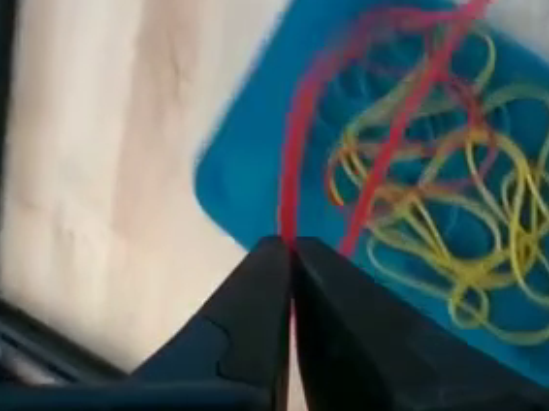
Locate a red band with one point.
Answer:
[396,132]

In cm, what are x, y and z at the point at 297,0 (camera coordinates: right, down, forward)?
(0.9, -7.7, 23.1)

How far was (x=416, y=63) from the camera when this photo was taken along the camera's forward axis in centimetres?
27.1

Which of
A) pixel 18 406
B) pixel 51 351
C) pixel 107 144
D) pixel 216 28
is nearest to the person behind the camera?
pixel 18 406

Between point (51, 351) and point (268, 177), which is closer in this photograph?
point (268, 177)

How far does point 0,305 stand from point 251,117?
0.908 feet

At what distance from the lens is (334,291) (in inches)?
3.31

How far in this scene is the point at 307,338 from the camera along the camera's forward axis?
9.2 cm

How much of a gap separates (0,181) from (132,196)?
0.373 ft

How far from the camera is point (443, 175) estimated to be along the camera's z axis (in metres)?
0.274

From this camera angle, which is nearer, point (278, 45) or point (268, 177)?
point (278, 45)

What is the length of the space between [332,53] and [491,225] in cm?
10.0

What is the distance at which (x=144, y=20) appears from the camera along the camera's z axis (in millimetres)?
340

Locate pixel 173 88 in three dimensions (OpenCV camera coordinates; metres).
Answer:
(-0.056, -0.065, 0.342)

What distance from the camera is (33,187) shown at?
409 mm

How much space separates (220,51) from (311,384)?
25.7cm

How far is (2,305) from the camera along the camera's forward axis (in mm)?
445

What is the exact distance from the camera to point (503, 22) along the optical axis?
26.2 centimetres
